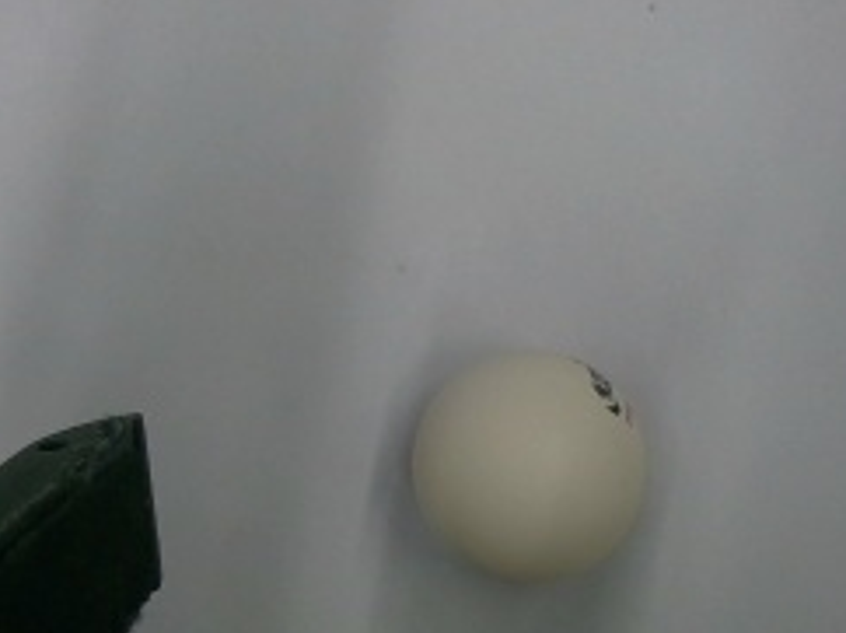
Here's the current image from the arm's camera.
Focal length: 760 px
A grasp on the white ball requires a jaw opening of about 1.5 in.
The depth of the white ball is 4.7 in.
